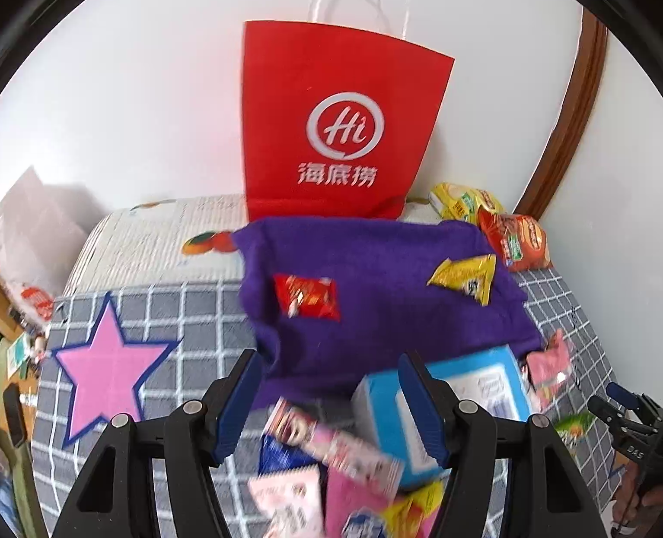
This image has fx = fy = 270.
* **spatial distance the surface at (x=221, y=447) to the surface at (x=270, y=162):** 0.289 m
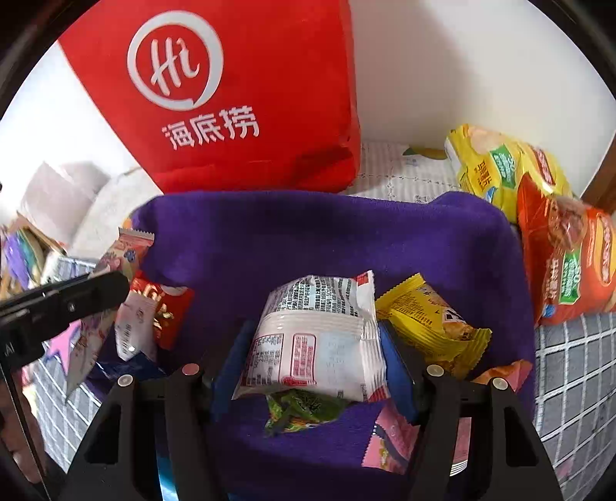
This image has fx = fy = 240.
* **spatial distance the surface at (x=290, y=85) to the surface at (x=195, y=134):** 0.092 m
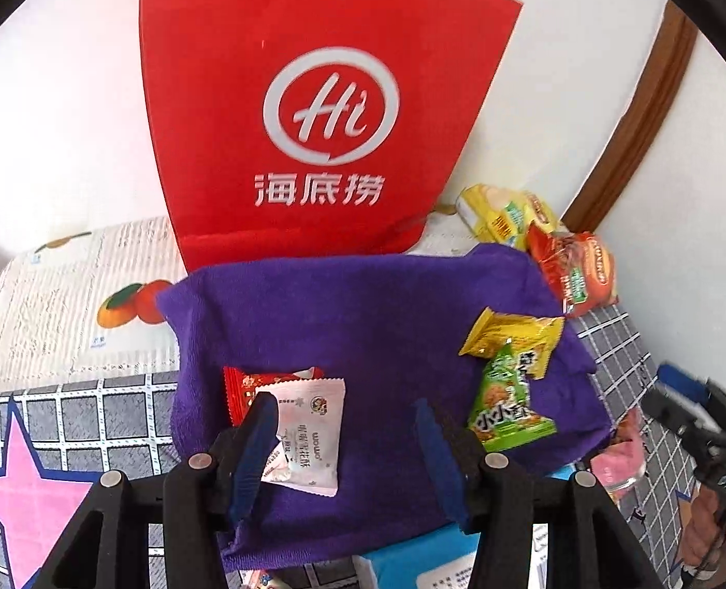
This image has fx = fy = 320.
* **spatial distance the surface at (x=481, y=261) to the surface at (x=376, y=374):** 0.163 m
